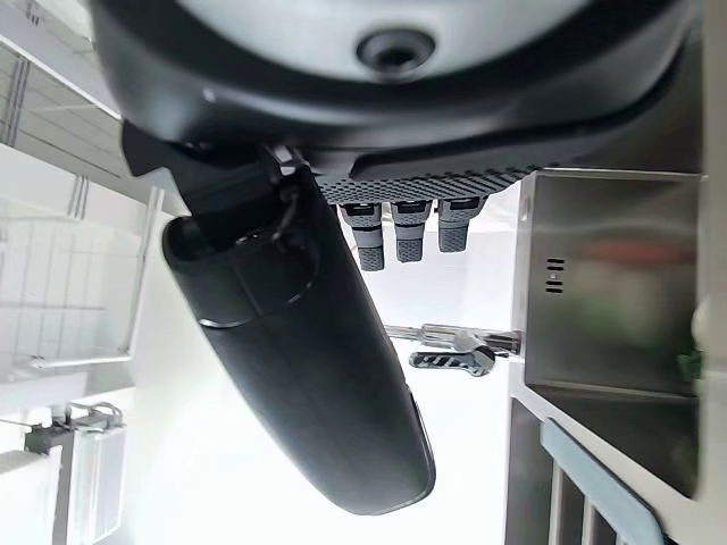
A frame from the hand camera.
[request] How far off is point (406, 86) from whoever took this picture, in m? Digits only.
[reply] 0.046
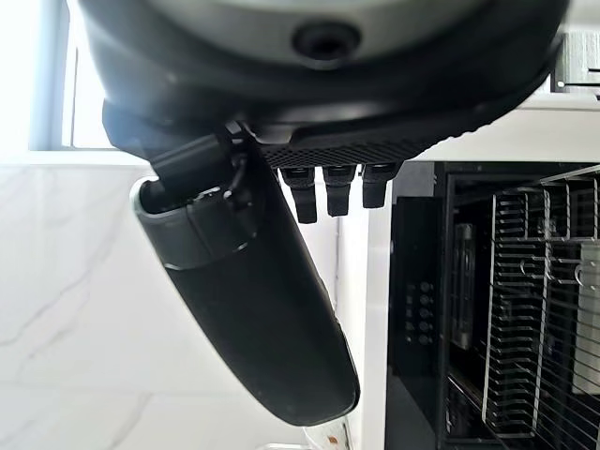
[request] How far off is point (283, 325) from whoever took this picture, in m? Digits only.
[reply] 0.073
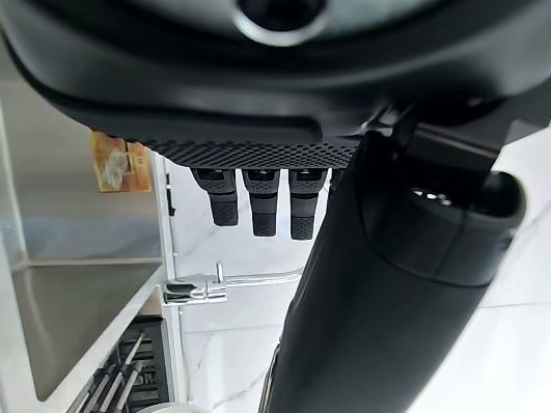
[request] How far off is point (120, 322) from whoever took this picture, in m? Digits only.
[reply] 0.304
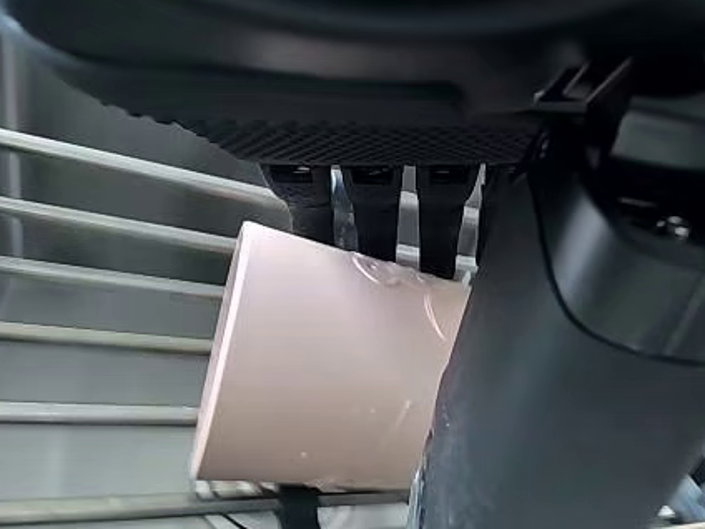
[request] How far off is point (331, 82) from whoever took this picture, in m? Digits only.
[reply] 0.058
